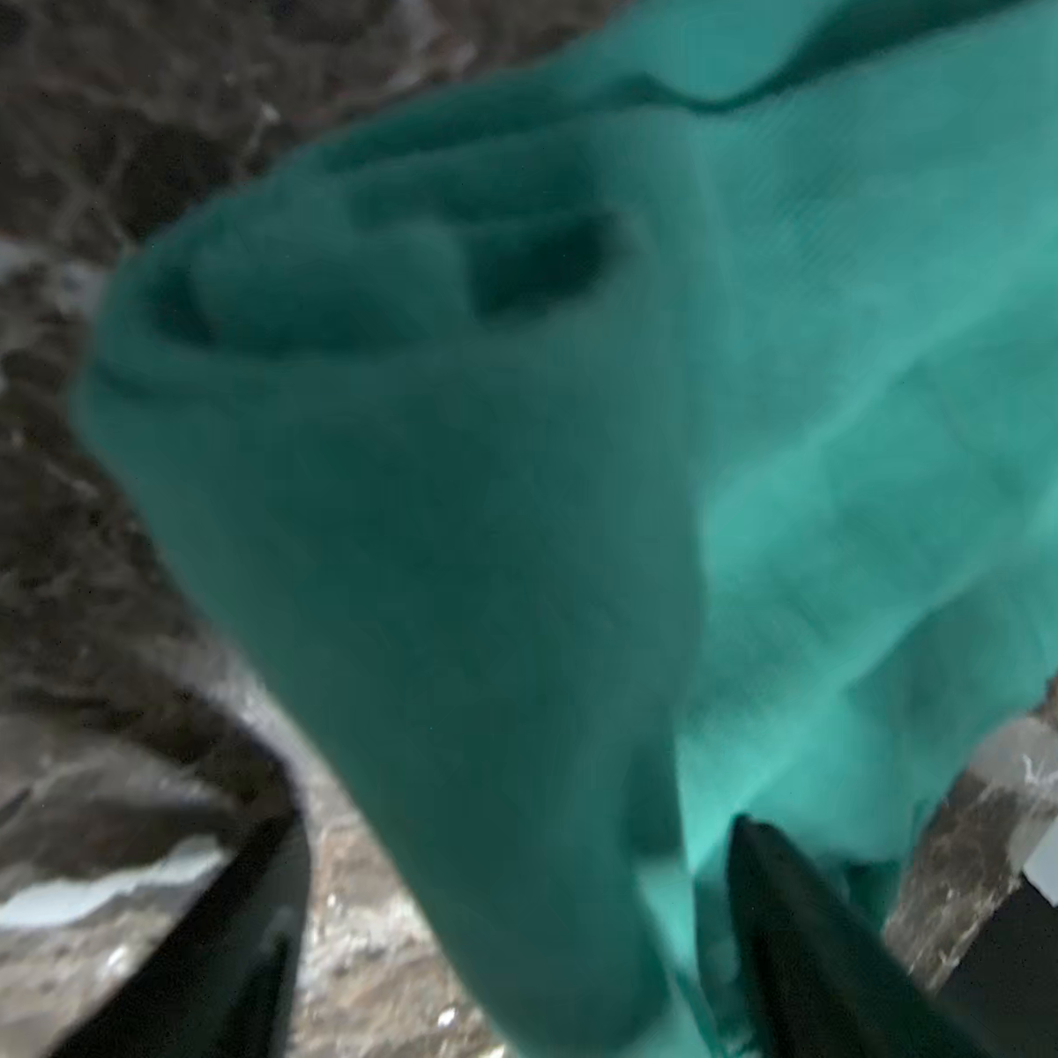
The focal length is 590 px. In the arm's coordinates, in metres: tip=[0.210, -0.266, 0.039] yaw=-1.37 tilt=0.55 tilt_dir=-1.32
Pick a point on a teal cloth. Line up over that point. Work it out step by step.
Teal cloth: pixel (990, 383)
Spot straight below the gripper: (467, 744)
Error right in the picture: about 0.101 m
Error up in the picture: about 0.059 m
Picture right, in the arm's axes = (cos(yaw), sin(yaw)) = (cos(-1.37), sin(-1.37)) = (0.199, -0.980)
Picture up, in the arm's axes = (-sin(yaw), cos(yaw)) = (0.980, 0.199)
Move = error right * picture right + error up * picture up = 0.101 * (0.199, -0.980) + 0.059 * (0.980, 0.199) = (0.078, -0.087) m
Target = tip + move = (0.210, -0.266) + (0.078, -0.087) = (0.288, -0.353) m
Length of the move = sqrt(0.078^2 + (-0.087)^2) = 0.117 m
Already lined up (within 0.02 m)? 0.117 >= 0.02, so no
